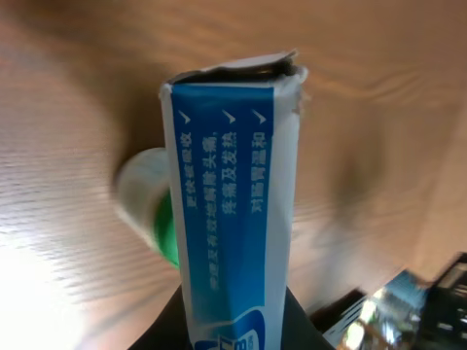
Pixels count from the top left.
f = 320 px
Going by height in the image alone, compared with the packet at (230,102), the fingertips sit lower.
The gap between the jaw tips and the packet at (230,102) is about 6.5 centimetres.
